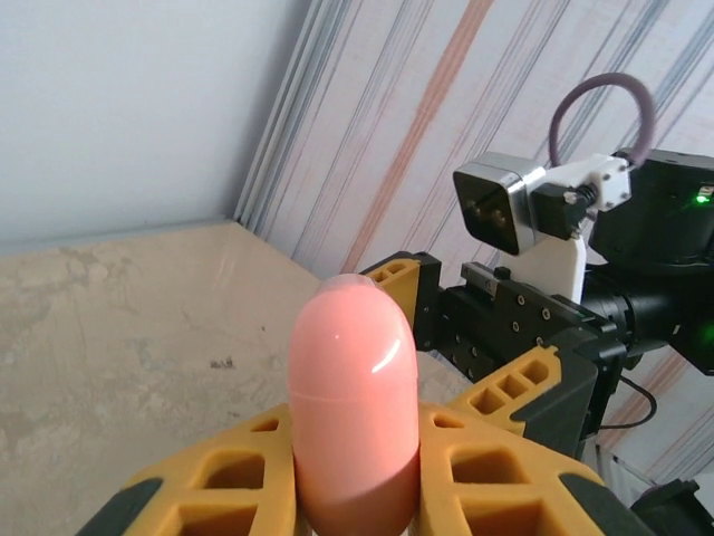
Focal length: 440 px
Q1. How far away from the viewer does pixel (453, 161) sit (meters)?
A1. Approximately 0.733 meters.

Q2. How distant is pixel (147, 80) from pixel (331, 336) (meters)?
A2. Straight line: 0.708 meters.

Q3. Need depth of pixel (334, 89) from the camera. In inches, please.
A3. 31.5 inches or so.

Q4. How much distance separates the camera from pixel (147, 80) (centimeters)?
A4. Close to 63.9 centimeters.

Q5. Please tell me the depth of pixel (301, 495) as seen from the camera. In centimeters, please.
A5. Approximately 6.6 centimeters.

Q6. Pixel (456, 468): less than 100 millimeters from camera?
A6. Yes.

